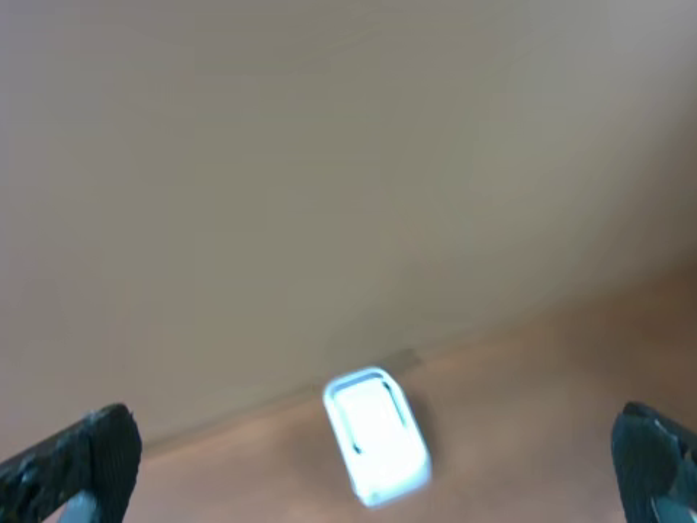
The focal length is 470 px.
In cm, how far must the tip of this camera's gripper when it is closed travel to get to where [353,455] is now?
48.4

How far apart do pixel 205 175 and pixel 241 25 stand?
0.132 meters

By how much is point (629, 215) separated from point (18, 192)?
75.4 centimetres

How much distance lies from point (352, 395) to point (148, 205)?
1.038 ft

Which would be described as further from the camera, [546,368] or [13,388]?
[546,368]

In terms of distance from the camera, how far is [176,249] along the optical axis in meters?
0.475

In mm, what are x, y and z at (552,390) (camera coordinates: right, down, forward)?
(288, 181, 643)

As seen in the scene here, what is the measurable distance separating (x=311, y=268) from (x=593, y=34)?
1.287 ft

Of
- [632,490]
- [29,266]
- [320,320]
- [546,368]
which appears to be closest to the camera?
[632,490]

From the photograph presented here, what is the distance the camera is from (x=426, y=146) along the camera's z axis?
0.491 m

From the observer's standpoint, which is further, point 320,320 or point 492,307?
point 492,307

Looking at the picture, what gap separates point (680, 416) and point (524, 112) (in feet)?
1.483

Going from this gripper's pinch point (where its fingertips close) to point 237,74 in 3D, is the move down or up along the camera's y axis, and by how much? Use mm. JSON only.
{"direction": "up", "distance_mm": 186}

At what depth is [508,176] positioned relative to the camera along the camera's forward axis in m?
0.557

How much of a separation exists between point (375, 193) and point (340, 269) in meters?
0.106

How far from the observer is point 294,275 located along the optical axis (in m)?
0.545

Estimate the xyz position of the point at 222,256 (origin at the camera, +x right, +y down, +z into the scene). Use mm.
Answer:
(-129, -5, 498)

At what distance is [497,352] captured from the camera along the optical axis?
0.703 metres

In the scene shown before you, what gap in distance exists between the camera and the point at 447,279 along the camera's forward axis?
64.2 centimetres

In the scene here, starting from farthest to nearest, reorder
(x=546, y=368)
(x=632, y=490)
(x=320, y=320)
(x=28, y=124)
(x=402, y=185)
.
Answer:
(x=546, y=368) > (x=320, y=320) > (x=402, y=185) > (x=28, y=124) > (x=632, y=490)

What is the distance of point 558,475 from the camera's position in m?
0.554

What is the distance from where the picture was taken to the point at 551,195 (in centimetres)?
60.4

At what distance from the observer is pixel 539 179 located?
577mm

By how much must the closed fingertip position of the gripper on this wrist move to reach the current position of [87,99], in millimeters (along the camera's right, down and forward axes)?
(-202, -156, 272)

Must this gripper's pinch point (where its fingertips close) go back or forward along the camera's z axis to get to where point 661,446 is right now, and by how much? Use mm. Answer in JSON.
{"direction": "back", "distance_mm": 19}

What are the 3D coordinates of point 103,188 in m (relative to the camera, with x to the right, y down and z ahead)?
(-0.207, -0.062, 0.413)

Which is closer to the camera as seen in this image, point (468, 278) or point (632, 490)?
point (632, 490)
